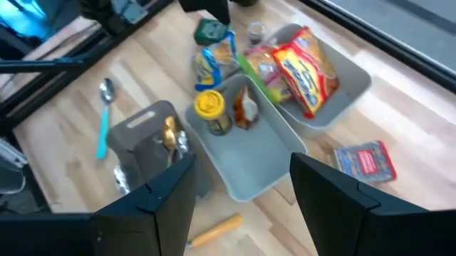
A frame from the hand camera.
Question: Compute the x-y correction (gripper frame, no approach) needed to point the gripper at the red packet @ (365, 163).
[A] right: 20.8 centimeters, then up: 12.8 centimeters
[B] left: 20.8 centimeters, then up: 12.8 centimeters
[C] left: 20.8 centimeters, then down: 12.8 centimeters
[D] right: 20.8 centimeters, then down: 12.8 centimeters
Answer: D

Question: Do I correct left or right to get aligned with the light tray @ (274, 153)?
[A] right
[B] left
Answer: A

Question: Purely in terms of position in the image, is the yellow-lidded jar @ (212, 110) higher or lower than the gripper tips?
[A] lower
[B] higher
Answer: B

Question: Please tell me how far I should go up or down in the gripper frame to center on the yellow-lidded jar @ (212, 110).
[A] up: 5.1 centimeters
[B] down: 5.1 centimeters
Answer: B

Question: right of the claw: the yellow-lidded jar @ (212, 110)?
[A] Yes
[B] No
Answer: B

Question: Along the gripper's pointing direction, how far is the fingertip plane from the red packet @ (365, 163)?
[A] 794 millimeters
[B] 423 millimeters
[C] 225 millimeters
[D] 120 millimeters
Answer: C

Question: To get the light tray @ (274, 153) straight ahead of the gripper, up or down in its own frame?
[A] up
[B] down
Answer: B

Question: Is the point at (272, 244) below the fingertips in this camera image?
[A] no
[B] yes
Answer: B

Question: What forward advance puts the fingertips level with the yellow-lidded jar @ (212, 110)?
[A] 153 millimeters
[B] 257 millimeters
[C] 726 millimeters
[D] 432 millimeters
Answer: B

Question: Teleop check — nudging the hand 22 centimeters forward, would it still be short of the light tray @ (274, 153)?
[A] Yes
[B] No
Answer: A

